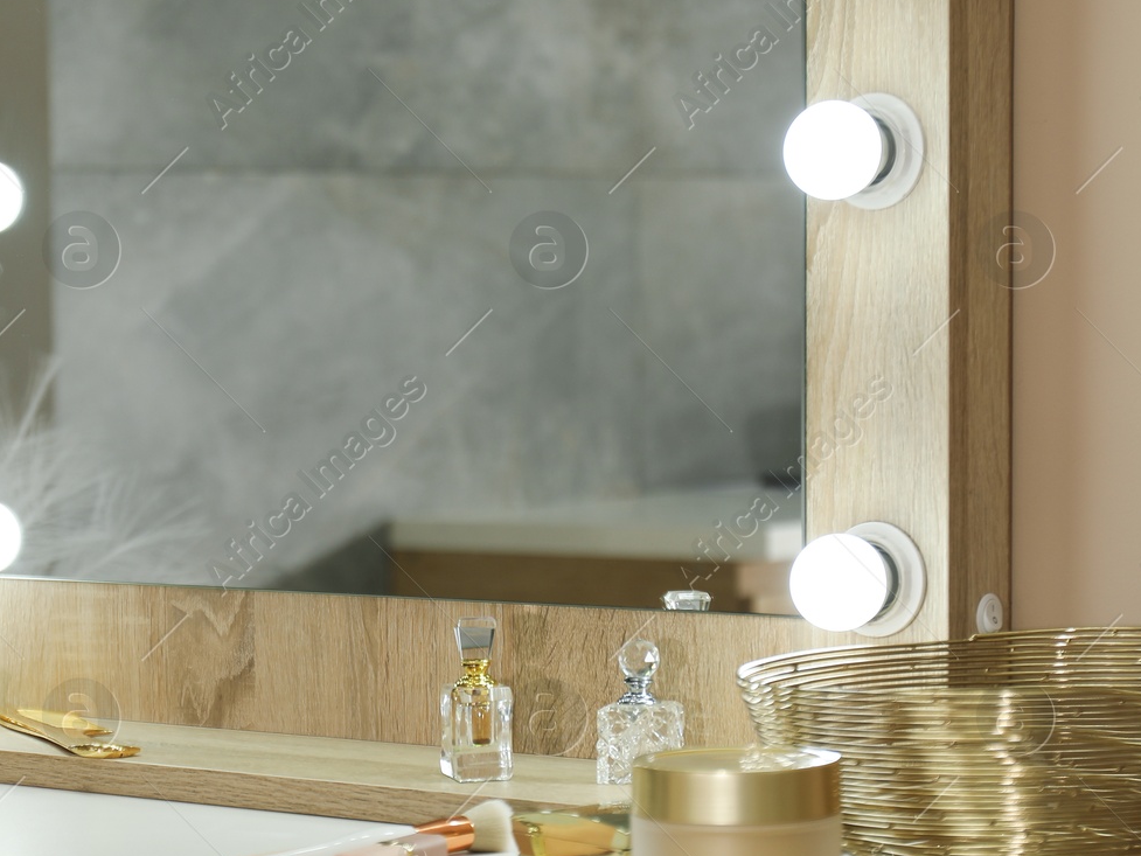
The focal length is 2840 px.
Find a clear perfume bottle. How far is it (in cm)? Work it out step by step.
Position in the image: (474, 711)
Edges: (474, 780), (477, 618)
Size in pixels = sqrt((477 - 474)^2 + (780 - 618)^2) = 162 px
Real size: about 7.8 cm
Distance from the camera = focal length * real size / size in pixels = 2840 * 7.8 / 162 = 136.7 cm
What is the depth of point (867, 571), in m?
1.31
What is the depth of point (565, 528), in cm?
142.0
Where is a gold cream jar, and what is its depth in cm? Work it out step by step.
Position in the image: (736, 839)
Edges: (633, 854), (839, 823)
Size in pixels = sqrt((839 - 633)^2 + (854 - 823)^2) = 208 px
Real size: about 8.1 cm
Distance from the camera = focal length * real size / size in pixels = 2840 * 8.1 / 208 = 110.6 cm
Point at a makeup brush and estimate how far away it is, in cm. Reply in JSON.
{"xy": [456, 839], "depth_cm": 125.0}
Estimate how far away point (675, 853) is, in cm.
110.5
